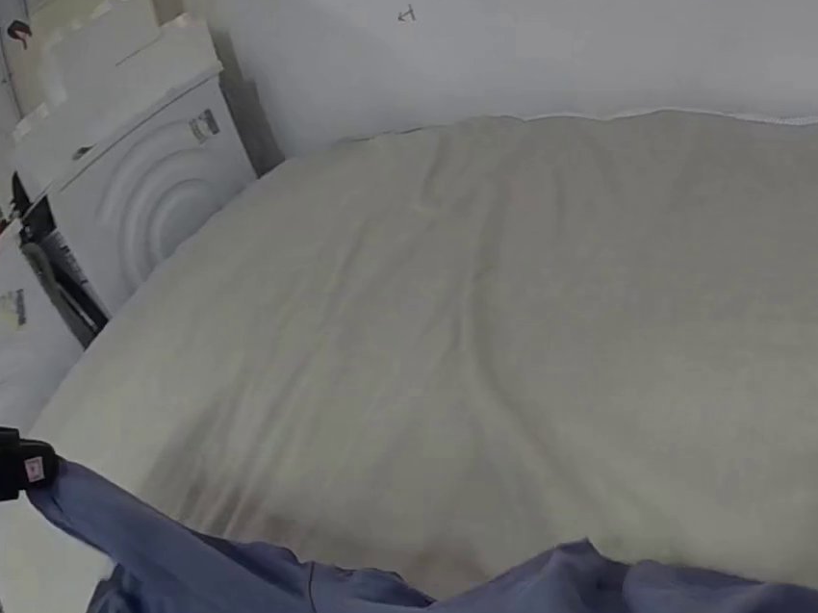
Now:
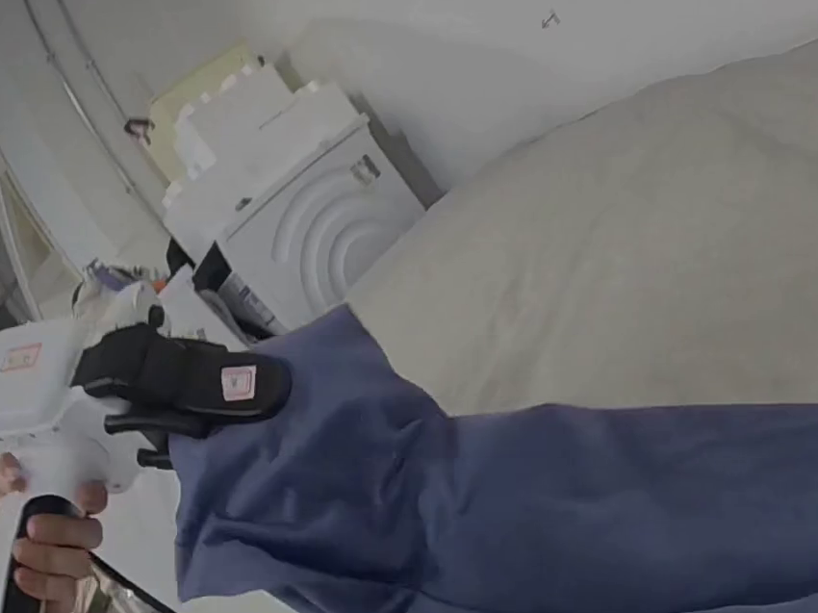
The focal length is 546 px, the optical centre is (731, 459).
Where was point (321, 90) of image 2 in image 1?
[188, 26]
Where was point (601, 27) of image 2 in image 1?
[452, 36]
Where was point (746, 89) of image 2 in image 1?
[524, 182]
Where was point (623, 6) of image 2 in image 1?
[477, 20]
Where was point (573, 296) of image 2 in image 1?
[260, 469]
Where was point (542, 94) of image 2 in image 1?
[383, 87]
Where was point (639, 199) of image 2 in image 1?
[348, 343]
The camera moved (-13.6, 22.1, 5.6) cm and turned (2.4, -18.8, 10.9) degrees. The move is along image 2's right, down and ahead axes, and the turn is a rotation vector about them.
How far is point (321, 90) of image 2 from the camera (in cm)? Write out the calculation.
Match in image 1: (188, 26)
Lens distortion: too large to triangulate
Depth ~ 98.1 cm
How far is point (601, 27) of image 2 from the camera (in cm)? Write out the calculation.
Match in image 1: (452, 36)
Lens distortion: too large to triangulate
Depth ~ 92.5 cm
